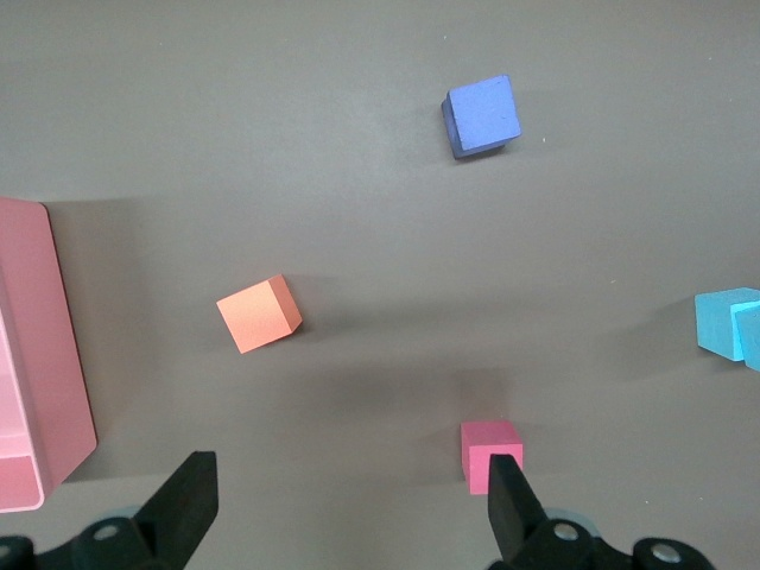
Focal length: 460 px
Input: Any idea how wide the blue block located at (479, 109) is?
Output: About 2.6 inches across.
